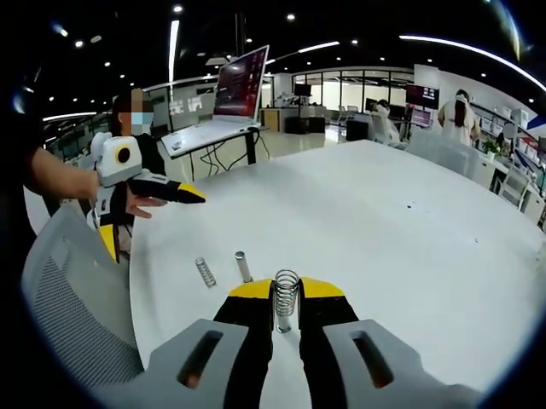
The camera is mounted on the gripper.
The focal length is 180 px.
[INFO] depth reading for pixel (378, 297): 19.1 cm.
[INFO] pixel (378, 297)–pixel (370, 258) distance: 7.3 cm.
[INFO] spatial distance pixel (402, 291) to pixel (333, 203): 24.7 cm.
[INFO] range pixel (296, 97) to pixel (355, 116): 179.3 cm.
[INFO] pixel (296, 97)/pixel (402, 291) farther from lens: Pixel (296, 97).
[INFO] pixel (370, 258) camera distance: 25.2 cm.
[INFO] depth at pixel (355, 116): 433.3 cm.
